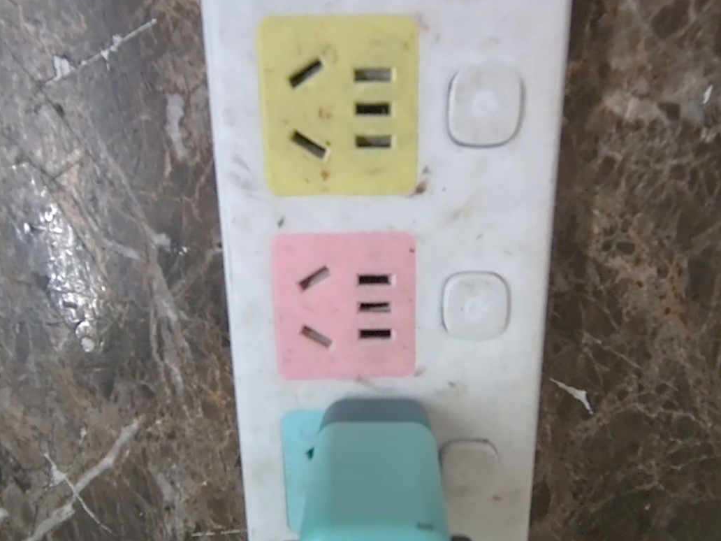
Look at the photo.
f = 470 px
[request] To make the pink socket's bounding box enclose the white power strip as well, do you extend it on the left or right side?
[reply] right
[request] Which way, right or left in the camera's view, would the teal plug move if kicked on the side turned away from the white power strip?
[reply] right
